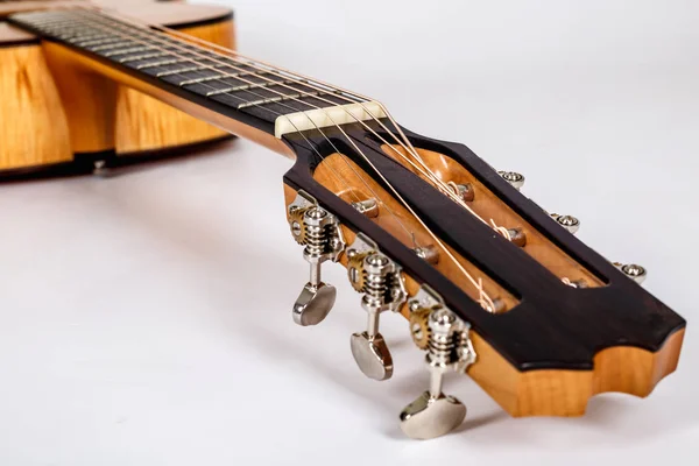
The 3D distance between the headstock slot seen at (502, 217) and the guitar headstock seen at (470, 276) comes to 5.1 cm.
